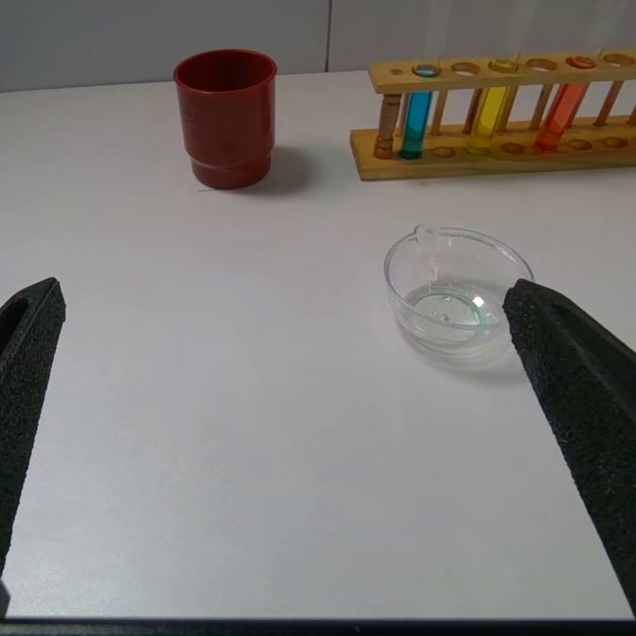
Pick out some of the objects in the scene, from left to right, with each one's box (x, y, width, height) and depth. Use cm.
1. red plastic cup: [173, 49, 104, 140], 42.3 cm
2. colored test tube: [399, 0, 53, 159], 46.6 cm
3. colored test tube: [466, 0, 71, 155], 46.4 cm
4. colored test tube: [534, 0, 93, 152], 45.7 cm

